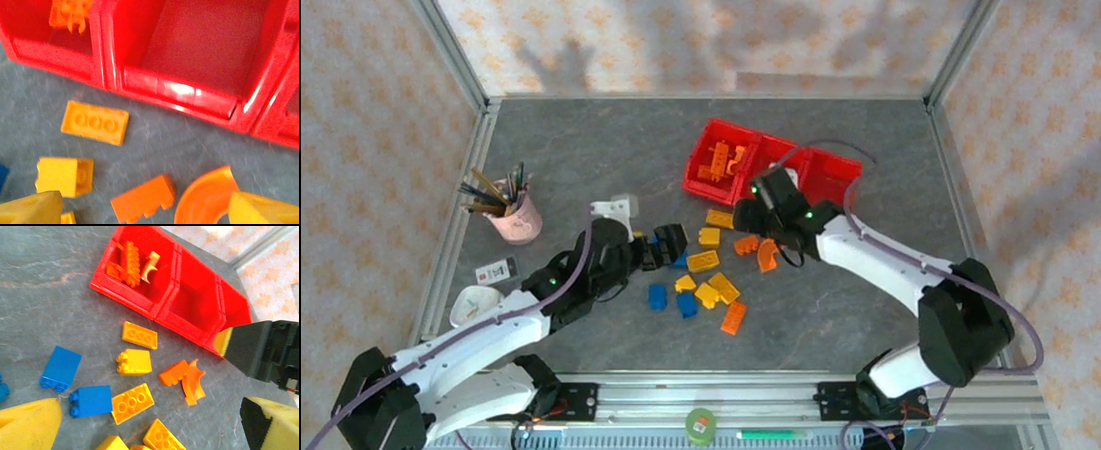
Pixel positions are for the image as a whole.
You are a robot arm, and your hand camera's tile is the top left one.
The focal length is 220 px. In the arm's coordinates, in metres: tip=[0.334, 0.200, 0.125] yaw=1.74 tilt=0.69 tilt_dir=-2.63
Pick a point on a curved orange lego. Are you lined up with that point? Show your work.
Curved orange lego: at (196, 205)
Where the gripper would land if lowered vertically: (177, 181)
Gap right in the image ≈ 0.016 m
Gap up in the image ≈ -0.018 m
Image right, in the arm's axes = (cos(yaw), sin(yaw)) = (cos(1.74), sin(1.74)) = (-0.168, 0.986)
Image up, in the arm's axes = (-sin(yaw), cos(yaw)) = (-0.986, -0.168)
Move = gap right * image right + gap up * image up = 0.016 * (-0.168, 0.986) + (-0.018) * (-0.986, -0.168) = (0.015, 0.019) m
Target = tip + move = (0.334, 0.200) + (0.015, 0.019) = (0.349, 0.219) m
Length of the move = sqrt(0.015^2 + 0.019^2) = 0.024 m
Lined up (within 0.02 m)? 0.024 >= 0.02, so no
